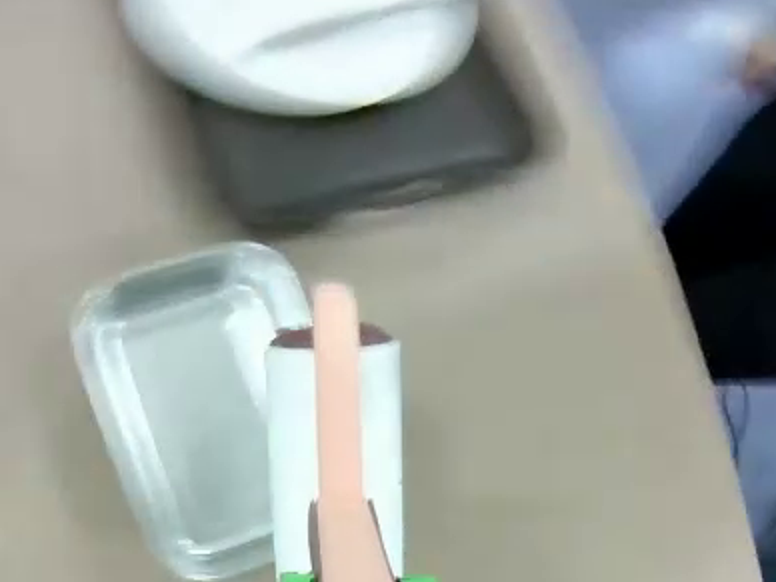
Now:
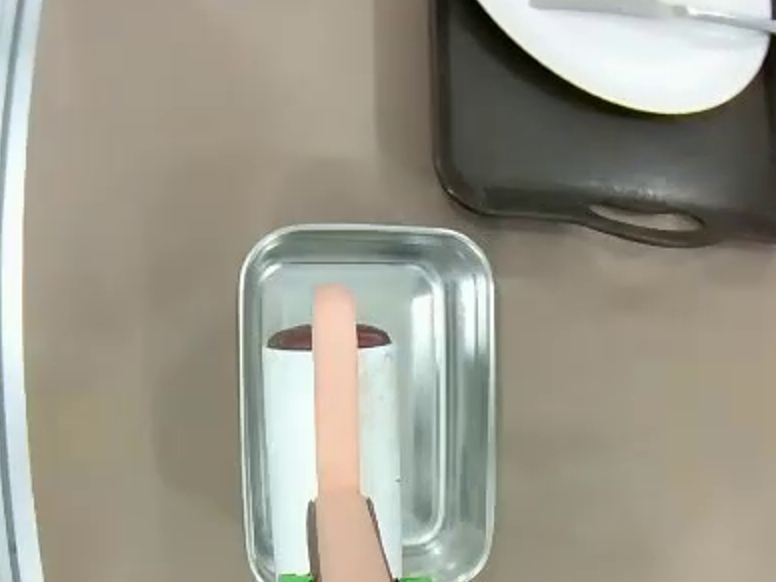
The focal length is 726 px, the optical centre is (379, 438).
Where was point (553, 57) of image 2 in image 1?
[299, 89]
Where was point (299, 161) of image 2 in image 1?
[121, 236]
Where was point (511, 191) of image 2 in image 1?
[298, 206]
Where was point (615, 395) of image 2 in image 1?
[444, 342]
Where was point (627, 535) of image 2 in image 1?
[501, 457]
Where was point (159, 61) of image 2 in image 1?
out of view
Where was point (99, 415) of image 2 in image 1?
[18, 488]
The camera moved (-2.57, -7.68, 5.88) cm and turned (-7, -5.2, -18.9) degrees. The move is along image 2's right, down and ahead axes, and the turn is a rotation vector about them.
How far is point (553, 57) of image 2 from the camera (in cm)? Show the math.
Match in image 1: (299, 89)
Lens distortion: too large to triangulate
Estimated depth ≈ 38.3 cm
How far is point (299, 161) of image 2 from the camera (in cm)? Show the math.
Match in image 1: (121, 236)
Lens distortion: too large to triangulate
Estimated depth ≈ 38.1 cm
